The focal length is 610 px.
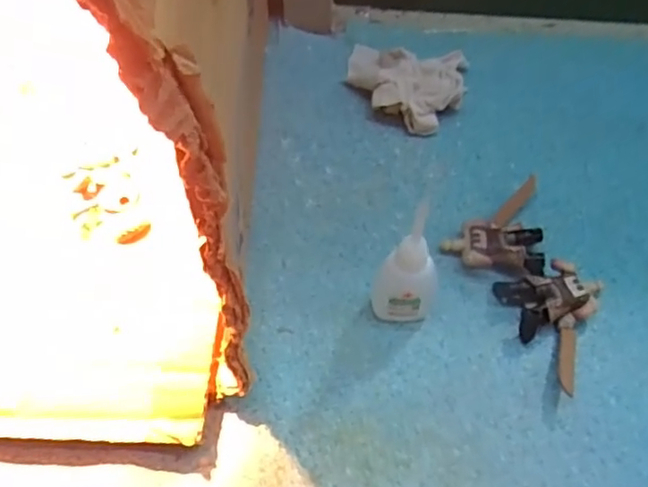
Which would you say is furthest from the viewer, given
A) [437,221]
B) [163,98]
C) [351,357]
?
[437,221]

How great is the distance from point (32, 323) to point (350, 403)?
18.0cm

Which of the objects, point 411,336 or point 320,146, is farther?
point 320,146

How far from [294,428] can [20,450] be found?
0.138 meters

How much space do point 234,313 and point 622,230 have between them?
274 millimetres

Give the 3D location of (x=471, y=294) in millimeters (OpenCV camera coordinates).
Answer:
(87, 30, 358)

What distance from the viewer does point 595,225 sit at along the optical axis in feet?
1.273

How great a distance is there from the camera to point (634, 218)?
15.52 inches

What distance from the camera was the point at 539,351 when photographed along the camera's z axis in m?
0.337

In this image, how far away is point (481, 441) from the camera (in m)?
0.310

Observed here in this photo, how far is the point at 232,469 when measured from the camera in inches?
11.77

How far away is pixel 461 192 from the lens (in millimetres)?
401

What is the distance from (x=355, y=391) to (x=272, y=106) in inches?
8.65

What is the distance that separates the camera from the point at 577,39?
0.488 m

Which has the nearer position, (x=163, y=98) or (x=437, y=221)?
(x=163, y=98)

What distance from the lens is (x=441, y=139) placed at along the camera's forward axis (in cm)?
42.7

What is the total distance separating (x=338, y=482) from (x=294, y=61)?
313mm

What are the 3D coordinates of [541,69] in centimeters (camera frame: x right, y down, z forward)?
(17.0, -13.6, 47.3)

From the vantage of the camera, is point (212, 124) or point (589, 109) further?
point (589, 109)

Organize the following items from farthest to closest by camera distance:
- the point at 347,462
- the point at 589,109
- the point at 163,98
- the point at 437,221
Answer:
the point at 589,109
the point at 437,221
the point at 347,462
the point at 163,98

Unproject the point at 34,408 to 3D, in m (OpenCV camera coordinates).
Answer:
(-0.148, 0.084, 0.310)

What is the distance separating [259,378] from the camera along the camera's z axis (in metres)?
0.325

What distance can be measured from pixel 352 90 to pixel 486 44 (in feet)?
0.395
